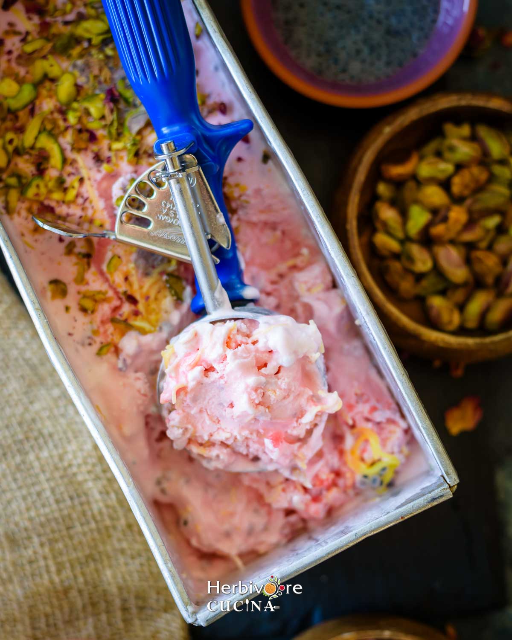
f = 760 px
| the scoop of pink ice cream @ (x=248, y=394)/the dried rose petal @ (x=464, y=415) closer to camera | the scoop of pink ice cream |
| estimated width of the scoop of pink ice cream @ (x=248, y=394) | 5 cm |
| the dried rose petal @ (x=464, y=415) end-to-end length | 2 cm |
| the chopped pistachio garnish @ (x=50, y=149) range from camera | 26 cm |
| 3D dist the dried rose petal @ (x=464, y=415) to the chopped pistachio garnish @ (x=50, y=149) | 20 cm |
